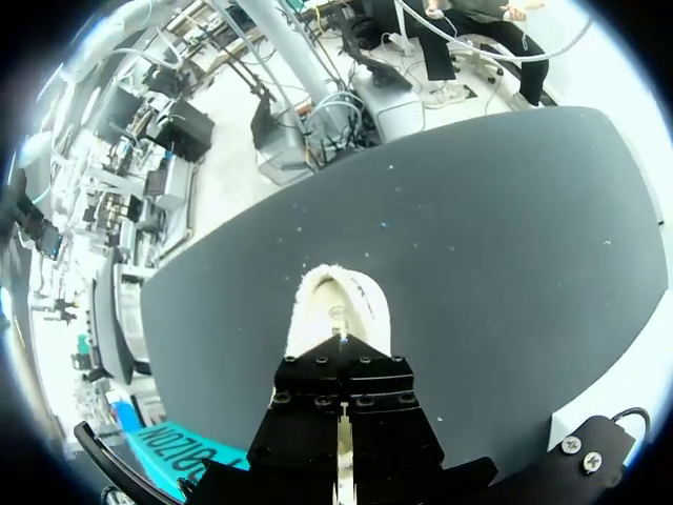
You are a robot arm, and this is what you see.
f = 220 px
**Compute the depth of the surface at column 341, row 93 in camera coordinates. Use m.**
0.771 meters

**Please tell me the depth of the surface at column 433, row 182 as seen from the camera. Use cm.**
21.1 centimeters

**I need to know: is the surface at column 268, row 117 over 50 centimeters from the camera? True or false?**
true

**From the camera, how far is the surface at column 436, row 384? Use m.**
0.181 meters

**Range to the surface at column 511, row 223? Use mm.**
177 millimeters

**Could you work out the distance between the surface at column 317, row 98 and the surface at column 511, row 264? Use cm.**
96.3 centimeters

